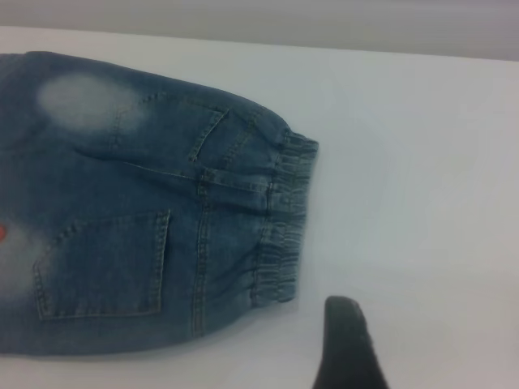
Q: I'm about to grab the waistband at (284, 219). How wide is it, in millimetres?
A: 38
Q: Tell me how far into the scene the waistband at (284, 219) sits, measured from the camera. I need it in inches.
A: 20.3
